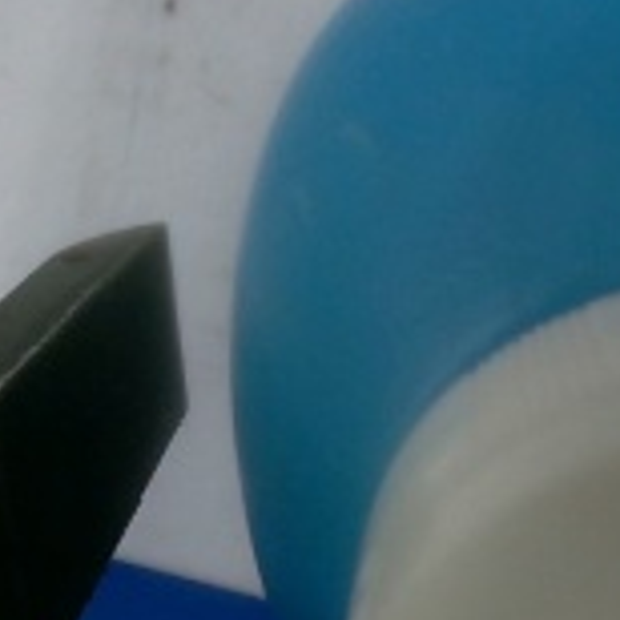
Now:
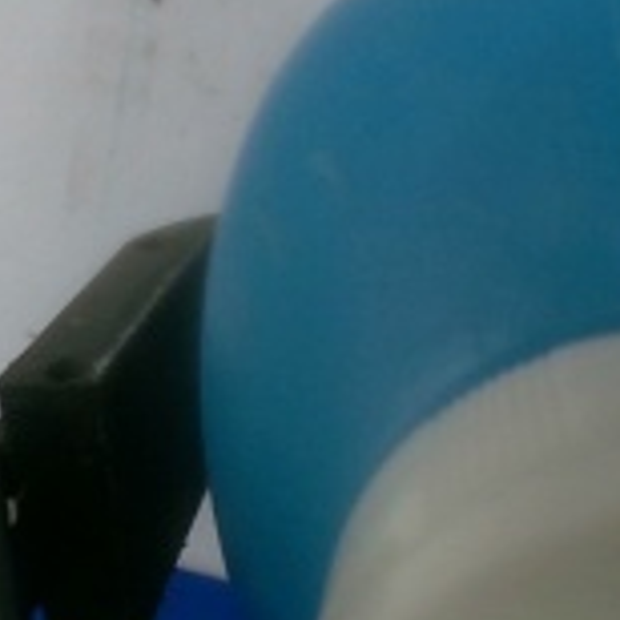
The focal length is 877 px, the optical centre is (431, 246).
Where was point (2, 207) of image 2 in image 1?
[15, 216]
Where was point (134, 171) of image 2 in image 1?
[147, 180]
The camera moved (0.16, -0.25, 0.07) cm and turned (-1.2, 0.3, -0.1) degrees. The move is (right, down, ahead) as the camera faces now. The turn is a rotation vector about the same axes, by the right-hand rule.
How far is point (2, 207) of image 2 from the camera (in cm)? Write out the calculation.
Same point in image 1: (15, 216)
Lens distortion: small
Corrected for the turn = (15, 216) rotated by (1.2, -0.3, 0.1) degrees = (9, 197)
Parallax in y = 197 − 207 = -10 px
Pixels from centre = 197 − 246 = -49 px
Depth = (focal length × move down − pixels from centre × move ahead) / parallax = (877 × (-0.25) − (-49) × 0.07) / (-10) = (-219.25 − (-3.43)) / (-10) = -215.82 / (-10) = 21.6 cm
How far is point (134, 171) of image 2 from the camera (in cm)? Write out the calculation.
Same point in image 1: (147, 180)
Lens distortion: small
Corrected for the turn = (147, 180) rotated by (1.2, -0.3, 0.1) degrees = (142, 161)
Parallax in y = 161 − 171 = -10 px
Pixels from centre = 161 − 246 = -85 px
Depth = (focal length × move down − pixels from centre × move ahead) / parallax = (877 × (-0.25) − (-85) × 0.07) / (-10) = (-219.25 − (-5.95)) / (-10) = -213.3 / (-10) = 21.3 cm
